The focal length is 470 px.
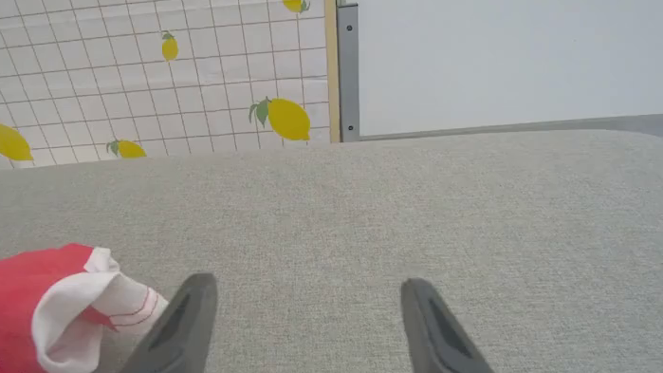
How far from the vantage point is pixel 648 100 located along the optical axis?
1.119 meters

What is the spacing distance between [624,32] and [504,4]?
266 mm

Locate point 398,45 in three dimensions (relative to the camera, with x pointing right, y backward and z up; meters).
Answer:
(0.136, -1.022, 0.286)

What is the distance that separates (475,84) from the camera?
1076 millimetres

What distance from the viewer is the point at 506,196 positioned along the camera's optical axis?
0.335 m

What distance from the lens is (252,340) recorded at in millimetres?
221

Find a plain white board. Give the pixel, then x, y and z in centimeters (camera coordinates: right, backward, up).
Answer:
(585, 11), at (50.4, -101.8, 34.3)

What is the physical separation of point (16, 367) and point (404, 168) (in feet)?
0.967

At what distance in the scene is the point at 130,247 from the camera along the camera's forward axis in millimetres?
294

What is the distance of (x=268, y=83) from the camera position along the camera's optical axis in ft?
2.950

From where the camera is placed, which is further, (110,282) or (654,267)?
(654,267)

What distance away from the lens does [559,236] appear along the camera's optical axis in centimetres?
29.1

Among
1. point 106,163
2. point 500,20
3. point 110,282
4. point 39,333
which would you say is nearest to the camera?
point 39,333

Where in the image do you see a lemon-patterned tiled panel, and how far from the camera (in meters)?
(16, 48), 0.843 meters

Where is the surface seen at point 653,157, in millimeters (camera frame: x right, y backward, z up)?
(257, -399, 22)

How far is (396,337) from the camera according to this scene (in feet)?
0.726

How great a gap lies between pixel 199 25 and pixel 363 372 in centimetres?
77.8

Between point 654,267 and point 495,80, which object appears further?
point 495,80

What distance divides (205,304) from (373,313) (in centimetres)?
15.5
